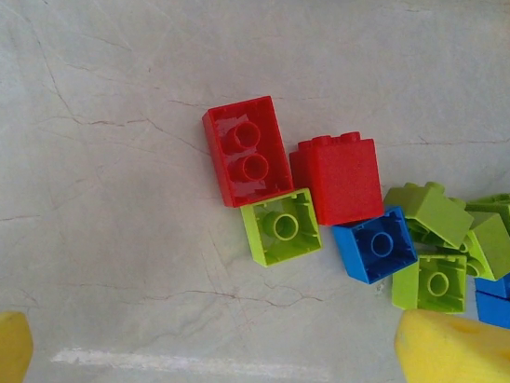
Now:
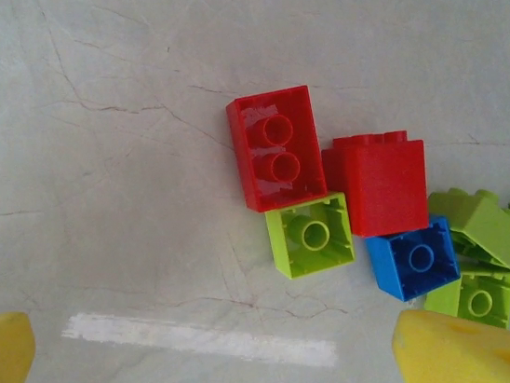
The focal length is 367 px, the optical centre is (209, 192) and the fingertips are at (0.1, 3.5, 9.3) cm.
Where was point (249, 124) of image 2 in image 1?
[222, 132]
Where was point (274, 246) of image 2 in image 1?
[250, 239]
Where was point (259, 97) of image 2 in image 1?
[229, 107]
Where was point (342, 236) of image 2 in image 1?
[309, 227]
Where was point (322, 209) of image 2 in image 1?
[291, 204]
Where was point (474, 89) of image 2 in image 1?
[419, 97]
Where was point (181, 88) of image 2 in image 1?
[161, 103]
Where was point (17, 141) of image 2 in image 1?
[16, 153]
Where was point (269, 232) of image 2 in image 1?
[245, 227]
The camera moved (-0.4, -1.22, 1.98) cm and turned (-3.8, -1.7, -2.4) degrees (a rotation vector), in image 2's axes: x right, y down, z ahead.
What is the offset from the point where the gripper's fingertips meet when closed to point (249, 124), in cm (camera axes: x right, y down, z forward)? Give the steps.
In image 1: (222, 132)
Lens distortion: small
With the camera's turn undone = (222, 132) rotated by (3.8, 1.7, 2.4) degrees = (236, 107)
Parallax in y = 107 - 124 = -17 px
Pixels from centre = 107 - 192 = -85 px
Depth = (focal length · move down - pixels from centre · move ahead) / parallax = (367 · (-1.22) - (-85) · 1.98) / (-17) = (-447.74 - (-168.3)) / (-17) = -279.44 / (-17) = 16.4 cm
Right of the camera = (x - centre x) · depth / focal length = (249 - 209) · 16.4 / 367 = 1.8 cm
Down from the camera = (y - centre y) · depth / focal length = (124 - 192) · 16.4 / 367 = -3.0 cm
Offset = (right, down, depth) - fingertips = (1.8, -3.0, 16.4) - (0.1, 3.5, 9.3) = (1.7, -6.5, 7.1) cm
Would the fingertips close on that exact spot? no
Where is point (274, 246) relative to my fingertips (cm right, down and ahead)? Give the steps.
In image 1: (250, 239)
Lens distortion: small
With the camera's turn undone = (250, 239) rotated by (3.8, 1.7, 2.4) degrees = (259, 216)
Parallax in y = 216 - 246 = -30 px
Pixels from centre = 216 - 192 = 24 px
Depth = (focal length · move down - pixels from centre · move ahead) / parallax = (367 · (-1.22) - 24 · 1.98) / (-30) = (-447.74 - 47.52) / (-30) = -495.26 / (-30) = 16.5 cm
Right of the camera = (x - centre x) · depth / focal length = (274 - 209) · 16.5 / 367 = 2.9 cm
Down from the camera = (y - centre y) · depth / focal length = (246 - 192) · 16.5 / 367 = 2.4 cm
Offset = (right, down, depth) - fingertips = (2.9, 2.4, 16.5) - (0.1, 3.5, 9.3) = (2.8, -1.1, 7.2) cm
Would the fingertips close on that exact spot? no
